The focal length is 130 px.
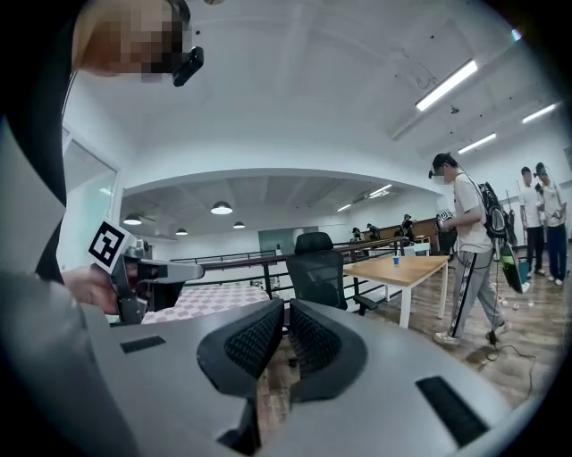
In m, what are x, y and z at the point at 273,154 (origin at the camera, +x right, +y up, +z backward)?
(-0.150, 0.862, -1.369)

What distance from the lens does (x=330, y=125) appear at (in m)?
1.567

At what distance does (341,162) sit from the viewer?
1.569m

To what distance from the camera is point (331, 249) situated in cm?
105.8

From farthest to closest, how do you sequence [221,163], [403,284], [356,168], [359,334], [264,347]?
1. [356,168]
2. [221,163]
3. [403,284]
4. [264,347]
5. [359,334]

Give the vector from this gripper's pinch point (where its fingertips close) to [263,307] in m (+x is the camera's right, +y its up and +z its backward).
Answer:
(-0.012, -0.005, 0.013)

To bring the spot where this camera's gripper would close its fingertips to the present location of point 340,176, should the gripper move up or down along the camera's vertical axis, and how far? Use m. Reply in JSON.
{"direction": "up", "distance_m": 0.791}

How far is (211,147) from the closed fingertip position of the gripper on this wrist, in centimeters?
170.5

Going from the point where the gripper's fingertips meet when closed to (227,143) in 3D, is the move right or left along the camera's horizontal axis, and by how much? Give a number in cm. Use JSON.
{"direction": "left", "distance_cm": 66.2}

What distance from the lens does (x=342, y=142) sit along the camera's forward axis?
5.281 ft

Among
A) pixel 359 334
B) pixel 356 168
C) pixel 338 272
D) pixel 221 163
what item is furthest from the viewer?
pixel 356 168

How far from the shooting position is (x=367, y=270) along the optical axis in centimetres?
108.1

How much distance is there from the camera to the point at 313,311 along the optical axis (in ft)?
0.274

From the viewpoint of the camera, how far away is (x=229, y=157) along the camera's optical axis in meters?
1.262

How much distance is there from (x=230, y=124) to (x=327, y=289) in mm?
1983

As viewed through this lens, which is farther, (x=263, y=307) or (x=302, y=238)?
(x=302, y=238)

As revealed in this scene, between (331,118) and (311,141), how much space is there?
2.065 feet

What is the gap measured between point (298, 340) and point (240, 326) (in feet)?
0.155

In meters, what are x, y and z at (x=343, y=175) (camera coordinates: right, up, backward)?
(0.747, 0.749, -1.618)

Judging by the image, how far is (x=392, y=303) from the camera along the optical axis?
58.14 inches

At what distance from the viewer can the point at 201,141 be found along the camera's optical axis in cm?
118.8

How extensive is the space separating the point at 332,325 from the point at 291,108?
2159 mm

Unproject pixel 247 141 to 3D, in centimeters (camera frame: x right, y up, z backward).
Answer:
(-45.5, 102.3, -130.8)

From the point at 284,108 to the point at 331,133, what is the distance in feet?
2.349

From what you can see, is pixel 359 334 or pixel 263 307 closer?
pixel 359 334

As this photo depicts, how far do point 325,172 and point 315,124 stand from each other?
73.9 centimetres

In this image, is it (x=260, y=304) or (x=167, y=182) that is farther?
(x=167, y=182)
